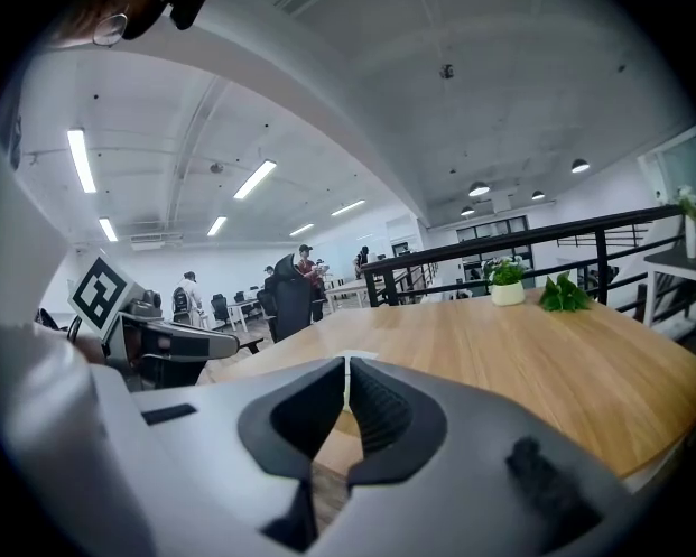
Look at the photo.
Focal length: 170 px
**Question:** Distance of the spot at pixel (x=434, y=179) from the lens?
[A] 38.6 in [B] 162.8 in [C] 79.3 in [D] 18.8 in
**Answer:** [B]

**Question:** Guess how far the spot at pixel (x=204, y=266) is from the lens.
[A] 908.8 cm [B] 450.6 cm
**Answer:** [B]

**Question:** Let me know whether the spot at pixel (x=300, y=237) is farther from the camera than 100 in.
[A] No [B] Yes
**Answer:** [B]

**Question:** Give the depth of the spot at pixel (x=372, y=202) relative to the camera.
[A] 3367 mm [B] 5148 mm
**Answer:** [B]

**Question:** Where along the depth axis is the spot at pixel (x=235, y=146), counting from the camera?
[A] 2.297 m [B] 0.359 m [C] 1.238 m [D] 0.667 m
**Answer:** [A]

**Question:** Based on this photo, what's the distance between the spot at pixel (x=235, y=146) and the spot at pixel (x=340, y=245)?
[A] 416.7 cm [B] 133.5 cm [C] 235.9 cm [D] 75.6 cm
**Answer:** [A]

